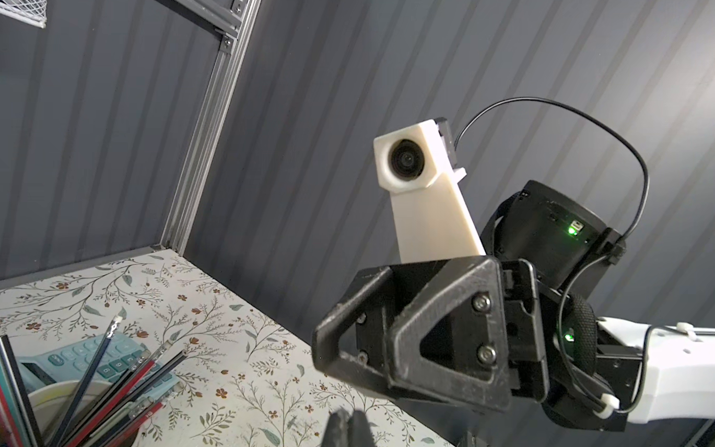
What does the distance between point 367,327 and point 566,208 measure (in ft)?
0.495

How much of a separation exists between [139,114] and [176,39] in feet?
0.443

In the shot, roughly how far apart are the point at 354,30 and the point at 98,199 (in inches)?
20.89

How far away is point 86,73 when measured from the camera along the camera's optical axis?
489 millimetres

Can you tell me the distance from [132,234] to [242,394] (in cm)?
40.7

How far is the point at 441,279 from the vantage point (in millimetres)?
160

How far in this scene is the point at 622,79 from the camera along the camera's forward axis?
0.545 m

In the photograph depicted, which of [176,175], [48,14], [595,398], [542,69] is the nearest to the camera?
[595,398]

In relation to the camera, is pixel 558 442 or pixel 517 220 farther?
pixel 558 442

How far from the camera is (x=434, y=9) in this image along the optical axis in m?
0.604

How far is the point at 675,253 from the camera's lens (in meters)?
0.552

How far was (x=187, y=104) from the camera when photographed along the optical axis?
26.76 inches

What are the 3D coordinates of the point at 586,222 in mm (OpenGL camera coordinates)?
(146, 0, -231)

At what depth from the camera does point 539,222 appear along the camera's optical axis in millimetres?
241

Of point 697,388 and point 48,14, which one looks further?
point 48,14

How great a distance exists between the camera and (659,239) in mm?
555

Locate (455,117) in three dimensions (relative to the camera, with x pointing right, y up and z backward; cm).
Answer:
(16.6, 16.8, -61.4)

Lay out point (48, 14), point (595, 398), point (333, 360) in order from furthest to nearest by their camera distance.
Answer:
point (48, 14), point (595, 398), point (333, 360)

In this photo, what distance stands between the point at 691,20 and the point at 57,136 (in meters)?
0.911

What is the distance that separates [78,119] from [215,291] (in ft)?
1.150

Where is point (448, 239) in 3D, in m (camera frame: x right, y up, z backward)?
(0.050, -0.009, -0.198)

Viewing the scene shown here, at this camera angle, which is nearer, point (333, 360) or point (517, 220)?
point (333, 360)

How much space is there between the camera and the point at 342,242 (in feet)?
2.285
